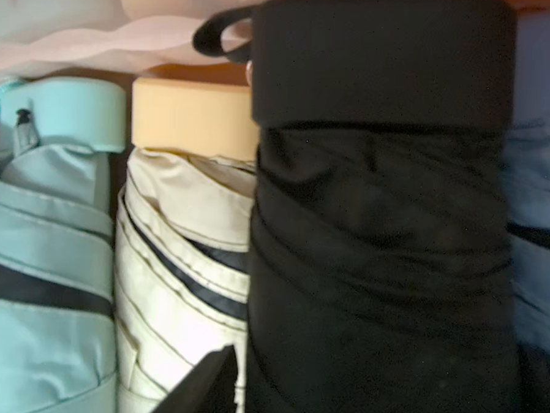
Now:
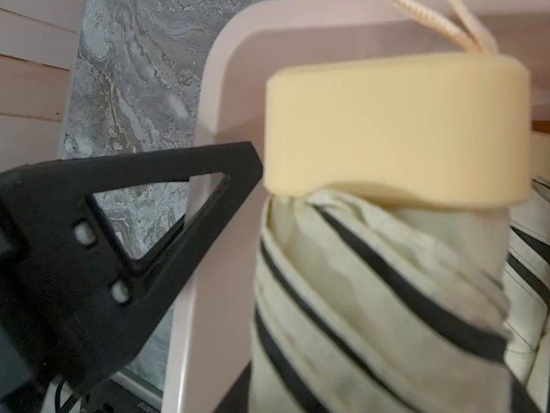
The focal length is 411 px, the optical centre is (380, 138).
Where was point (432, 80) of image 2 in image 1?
moved
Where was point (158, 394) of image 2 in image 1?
moved
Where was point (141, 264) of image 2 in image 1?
moved
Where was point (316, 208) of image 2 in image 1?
moved
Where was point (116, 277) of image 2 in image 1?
moved
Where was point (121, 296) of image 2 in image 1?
moved
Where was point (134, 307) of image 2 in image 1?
moved
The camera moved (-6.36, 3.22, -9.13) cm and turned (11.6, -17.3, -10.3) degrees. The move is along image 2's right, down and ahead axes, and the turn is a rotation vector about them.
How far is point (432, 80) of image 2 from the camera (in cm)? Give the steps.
In image 1: it moved, so can't triangulate
Depth by eye: about 6.3 cm
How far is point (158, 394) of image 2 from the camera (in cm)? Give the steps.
In image 1: it moved, so can't triangulate
Depth by eye: about 8.7 cm
